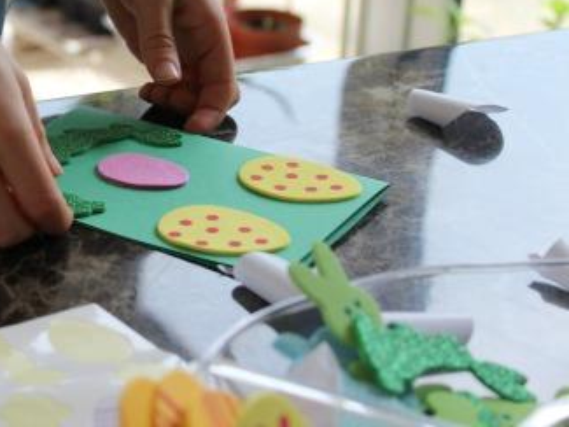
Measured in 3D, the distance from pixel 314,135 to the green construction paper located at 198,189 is 0.096 m.
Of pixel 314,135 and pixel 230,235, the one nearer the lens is pixel 230,235.
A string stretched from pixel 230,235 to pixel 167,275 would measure 0.039 m.
